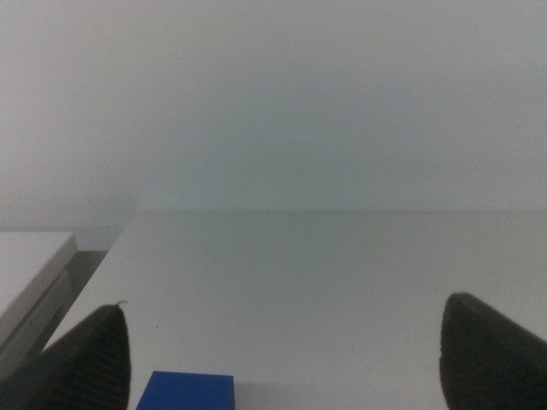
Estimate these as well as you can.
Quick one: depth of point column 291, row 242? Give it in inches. 23.2
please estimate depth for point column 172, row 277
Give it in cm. 52.5
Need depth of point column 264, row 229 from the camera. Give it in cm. 62.0
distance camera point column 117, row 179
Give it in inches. 25.7
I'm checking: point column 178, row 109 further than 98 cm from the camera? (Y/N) N
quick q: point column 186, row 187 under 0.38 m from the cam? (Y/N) N
